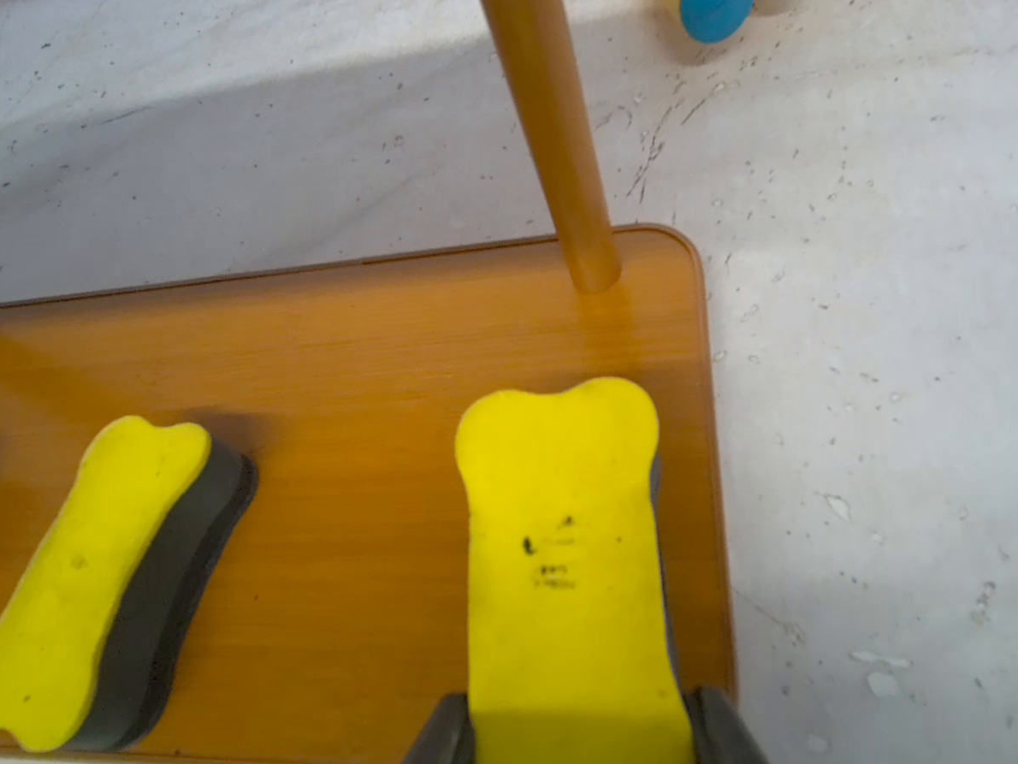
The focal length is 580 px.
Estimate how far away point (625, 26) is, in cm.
23.7
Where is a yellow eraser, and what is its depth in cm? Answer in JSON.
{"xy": [583, 756], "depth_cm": 8.1}
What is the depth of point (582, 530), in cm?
9.7
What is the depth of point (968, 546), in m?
0.131
